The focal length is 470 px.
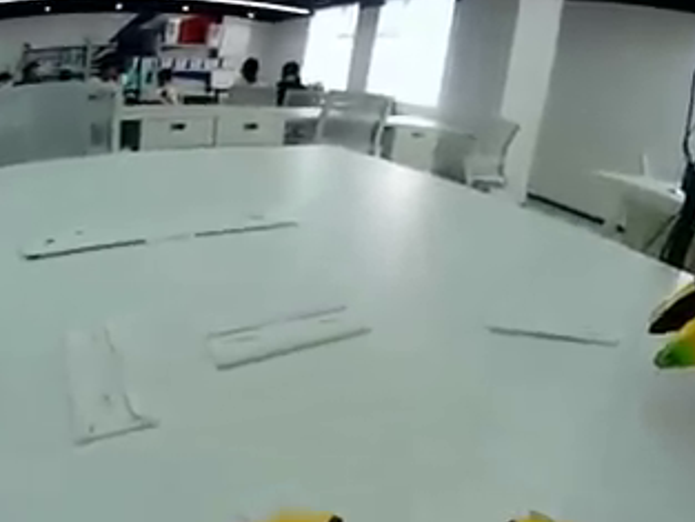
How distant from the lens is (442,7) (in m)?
5.13

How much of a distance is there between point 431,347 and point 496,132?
11.846 ft

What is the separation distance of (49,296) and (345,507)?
27.3cm

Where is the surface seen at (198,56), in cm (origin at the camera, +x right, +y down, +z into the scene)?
(-215.3, -285.8, 594.8)

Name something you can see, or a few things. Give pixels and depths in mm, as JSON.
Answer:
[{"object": "strip", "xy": [287, 336], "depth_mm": 291}]

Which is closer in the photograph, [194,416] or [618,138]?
[194,416]

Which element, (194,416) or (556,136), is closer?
(194,416)

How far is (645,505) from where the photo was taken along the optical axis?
16.4cm

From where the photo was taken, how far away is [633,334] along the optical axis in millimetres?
339

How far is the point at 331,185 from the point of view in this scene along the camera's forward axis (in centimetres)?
75.5

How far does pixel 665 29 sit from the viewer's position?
3669 mm

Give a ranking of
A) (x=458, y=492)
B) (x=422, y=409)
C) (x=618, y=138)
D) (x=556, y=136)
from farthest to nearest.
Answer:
1. (x=556, y=136)
2. (x=618, y=138)
3. (x=422, y=409)
4. (x=458, y=492)

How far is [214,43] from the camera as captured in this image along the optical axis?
5.99 metres

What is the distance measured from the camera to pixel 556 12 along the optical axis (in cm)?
393.8

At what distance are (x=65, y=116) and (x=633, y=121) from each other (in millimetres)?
4950

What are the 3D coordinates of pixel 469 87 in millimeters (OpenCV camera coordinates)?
(1139, -1705, 4258)

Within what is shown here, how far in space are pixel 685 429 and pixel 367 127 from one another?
2.75 m

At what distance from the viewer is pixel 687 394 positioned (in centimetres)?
25.4
